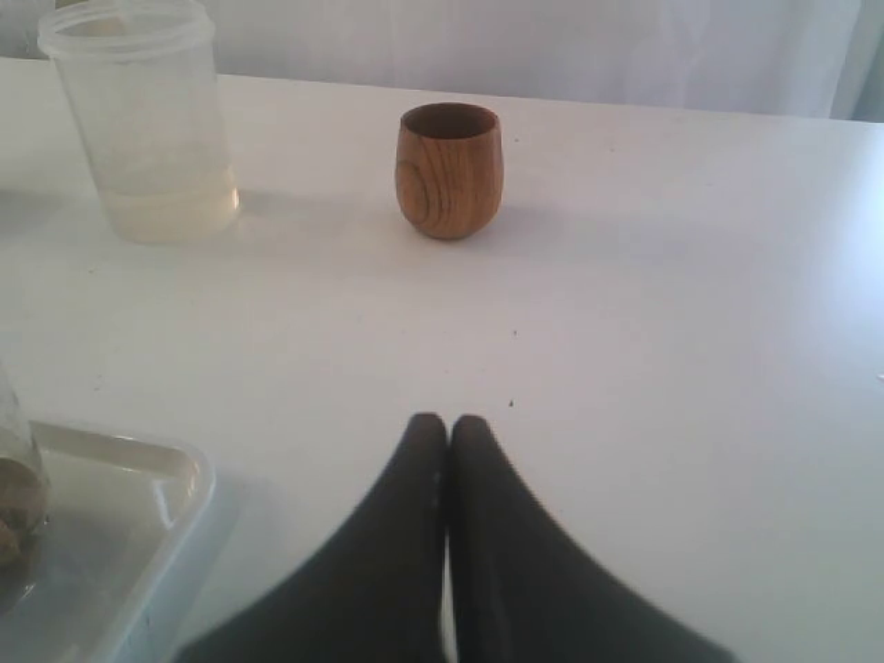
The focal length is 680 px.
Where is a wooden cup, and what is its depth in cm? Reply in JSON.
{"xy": [450, 170], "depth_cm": 46.5}
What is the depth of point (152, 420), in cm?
36.4
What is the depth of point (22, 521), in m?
0.287
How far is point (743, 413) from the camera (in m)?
0.361
